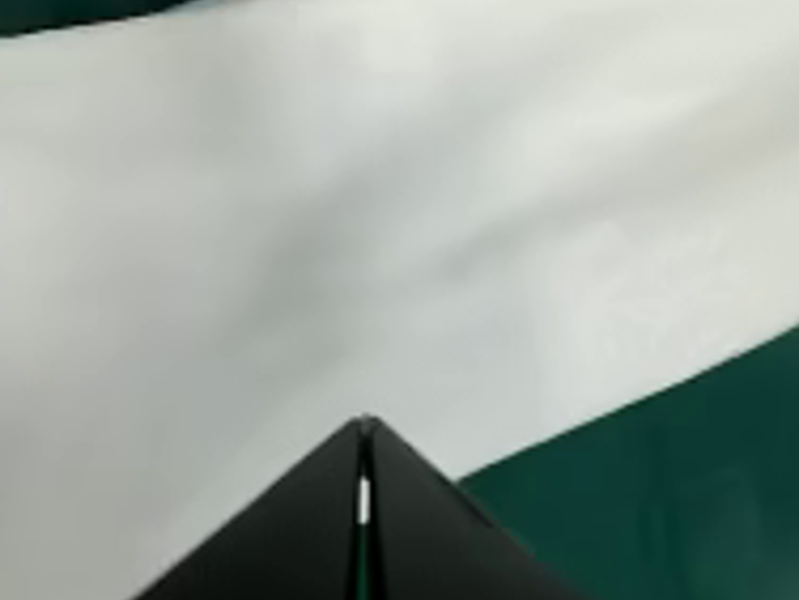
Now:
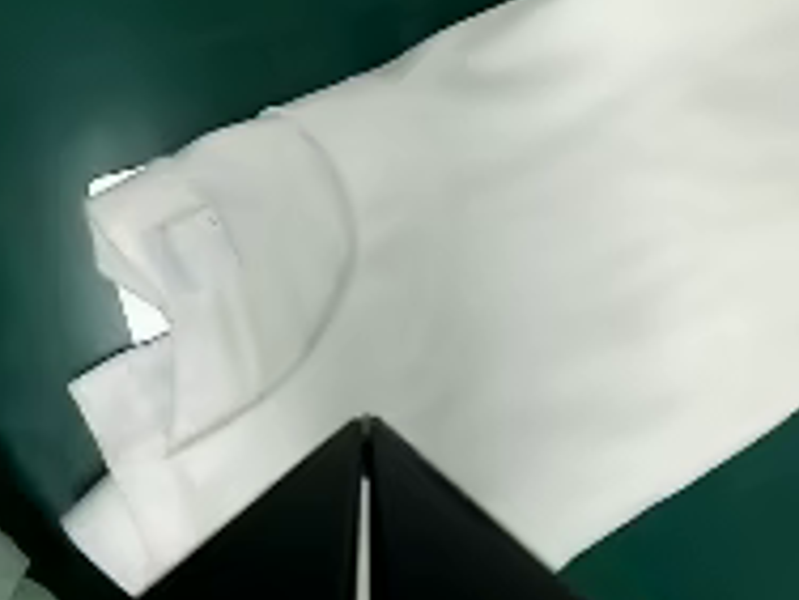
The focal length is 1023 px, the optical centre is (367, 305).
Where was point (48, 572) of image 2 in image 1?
out of view
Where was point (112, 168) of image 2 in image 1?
out of view
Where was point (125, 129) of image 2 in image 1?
out of view
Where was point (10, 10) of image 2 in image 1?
out of view
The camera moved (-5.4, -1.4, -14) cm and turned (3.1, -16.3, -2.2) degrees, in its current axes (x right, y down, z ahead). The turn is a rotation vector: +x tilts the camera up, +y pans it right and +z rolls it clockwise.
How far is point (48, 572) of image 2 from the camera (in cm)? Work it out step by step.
Match in image 1: out of view, so can't triangulate
Depth by eye ≈ 35.8 cm
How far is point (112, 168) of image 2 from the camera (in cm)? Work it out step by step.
Match in image 1: out of view, so can't triangulate
Depth by eye ≈ 34.6 cm
